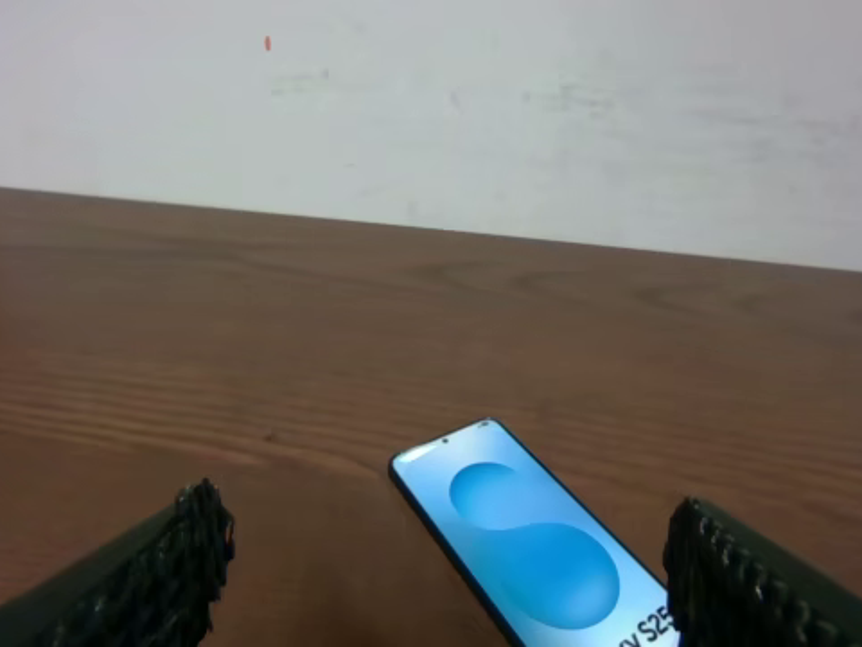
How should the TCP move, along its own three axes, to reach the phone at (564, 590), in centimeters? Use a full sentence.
To touch the phone, the robot must shift its gripper 5.3 centimeters right, 14.9 centimeters down and 11.1 centimeters forward.

